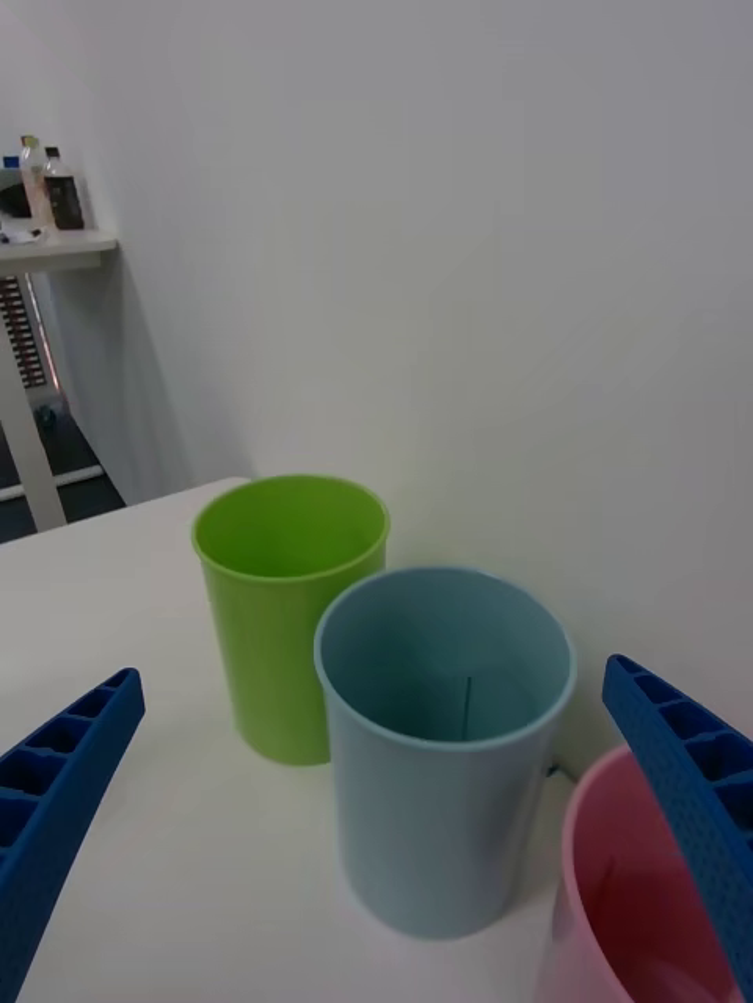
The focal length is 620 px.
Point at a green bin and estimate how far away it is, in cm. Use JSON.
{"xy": [306, 535], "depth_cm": 60.9}
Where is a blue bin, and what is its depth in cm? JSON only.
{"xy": [443, 718], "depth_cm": 50.9}
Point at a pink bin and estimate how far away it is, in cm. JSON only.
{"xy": [626, 906], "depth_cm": 36.7}
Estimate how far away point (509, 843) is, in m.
0.396
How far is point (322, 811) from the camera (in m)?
0.527
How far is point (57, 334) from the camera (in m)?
2.661
